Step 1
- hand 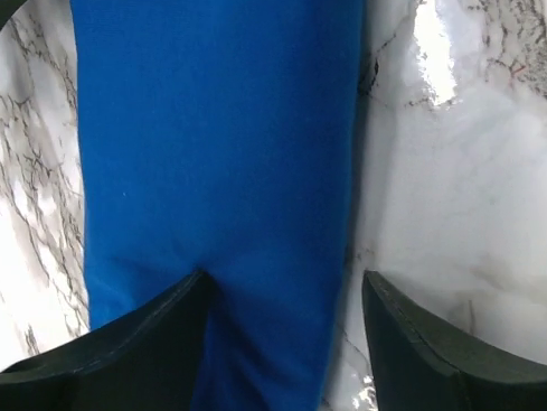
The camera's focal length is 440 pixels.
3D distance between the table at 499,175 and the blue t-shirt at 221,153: 8.2 centimetres
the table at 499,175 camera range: 12.5 centimetres
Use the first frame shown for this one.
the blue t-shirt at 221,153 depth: 13.1 centimetres
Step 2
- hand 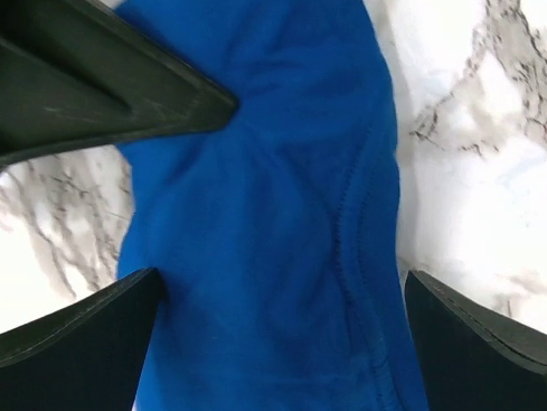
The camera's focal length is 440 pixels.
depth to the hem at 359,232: 15.9 centimetres
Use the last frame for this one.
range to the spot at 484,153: 16.7 centimetres
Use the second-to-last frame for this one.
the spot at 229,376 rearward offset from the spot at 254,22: 2.7 centimetres
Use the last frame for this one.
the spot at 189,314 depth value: 15.5 centimetres
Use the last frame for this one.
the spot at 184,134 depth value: 16.3 centimetres
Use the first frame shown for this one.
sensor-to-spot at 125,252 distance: 14.8 centimetres
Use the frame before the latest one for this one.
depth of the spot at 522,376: 6.1 centimetres
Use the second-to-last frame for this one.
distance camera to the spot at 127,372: 8.1 centimetres
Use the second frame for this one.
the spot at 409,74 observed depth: 17.5 centimetres
